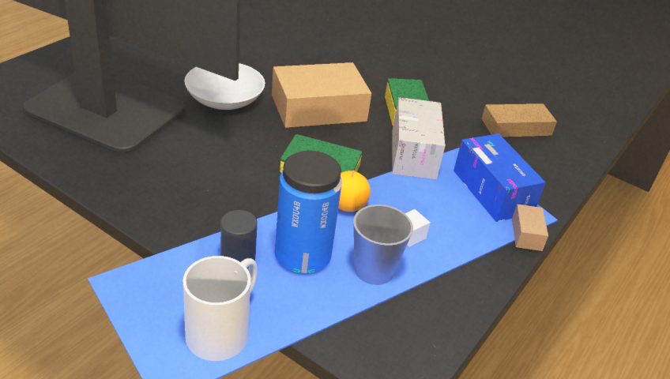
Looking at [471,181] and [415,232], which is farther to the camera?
[471,181]

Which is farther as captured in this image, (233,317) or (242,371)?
(242,371)

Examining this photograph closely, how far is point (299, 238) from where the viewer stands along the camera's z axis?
2.932ft

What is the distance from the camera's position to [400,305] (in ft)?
3.01

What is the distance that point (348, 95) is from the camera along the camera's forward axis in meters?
1.20

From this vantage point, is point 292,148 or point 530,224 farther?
point 292,148

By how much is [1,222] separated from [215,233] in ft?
4.74

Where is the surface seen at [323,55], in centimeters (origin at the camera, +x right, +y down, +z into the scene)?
(-2.3, -26.6, 141.1)

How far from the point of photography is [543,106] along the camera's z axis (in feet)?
4.21

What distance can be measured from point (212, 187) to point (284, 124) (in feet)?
0.67

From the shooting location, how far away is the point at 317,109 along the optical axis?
1.20m

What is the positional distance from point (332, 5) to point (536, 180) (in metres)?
0.74

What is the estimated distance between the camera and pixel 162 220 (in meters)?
0.99

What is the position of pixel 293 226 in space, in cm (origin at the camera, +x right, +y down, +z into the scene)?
(-5.2, 4.6, 88.5)

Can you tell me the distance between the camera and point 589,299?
7.108ft

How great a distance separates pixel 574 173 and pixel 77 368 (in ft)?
4.26

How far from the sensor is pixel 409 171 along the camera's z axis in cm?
112.3
